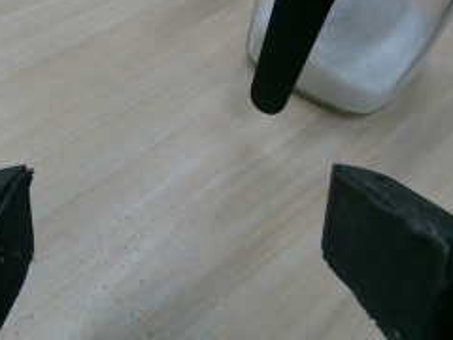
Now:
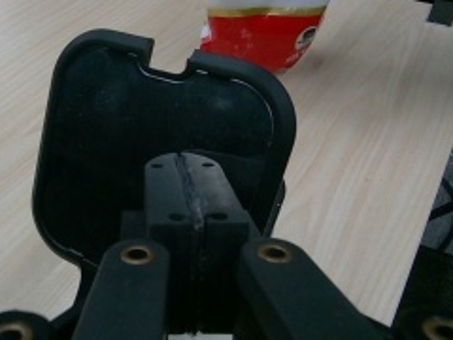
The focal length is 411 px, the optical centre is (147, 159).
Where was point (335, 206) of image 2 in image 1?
out of view
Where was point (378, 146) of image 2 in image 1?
out of view
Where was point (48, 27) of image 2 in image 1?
out of view
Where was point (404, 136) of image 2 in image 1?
out of view
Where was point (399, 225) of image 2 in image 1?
out of view
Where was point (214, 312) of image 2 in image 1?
on the gripper
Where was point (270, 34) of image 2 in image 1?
out of view
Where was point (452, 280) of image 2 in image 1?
out of view
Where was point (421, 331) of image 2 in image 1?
on the gripper
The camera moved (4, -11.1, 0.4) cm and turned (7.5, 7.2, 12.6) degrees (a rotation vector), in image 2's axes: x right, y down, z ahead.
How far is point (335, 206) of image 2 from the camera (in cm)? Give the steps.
Match in image 1: out of view, so can't triangulate
Depth ≈ 25.6 cm
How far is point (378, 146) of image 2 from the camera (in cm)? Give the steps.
Match in image 1: out of view, so can't triangulate
Depth ≈ 28.9 cm
